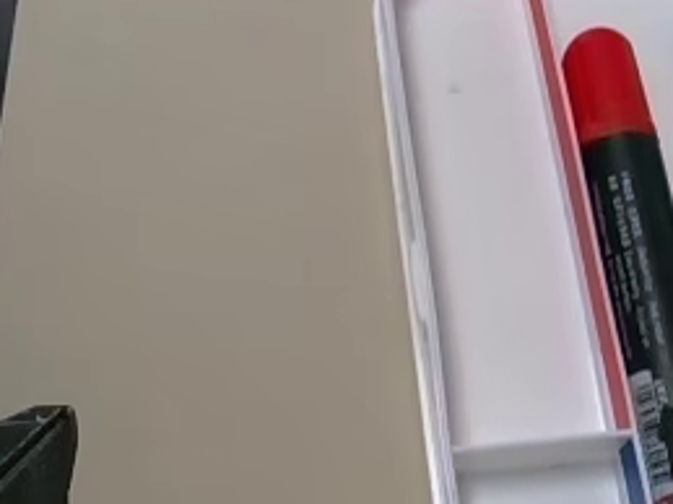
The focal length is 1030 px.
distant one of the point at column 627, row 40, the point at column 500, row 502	point at column 627, row 40
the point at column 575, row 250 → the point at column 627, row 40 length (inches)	2.3
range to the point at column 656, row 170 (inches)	8.9
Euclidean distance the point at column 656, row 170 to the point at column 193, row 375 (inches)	4.3
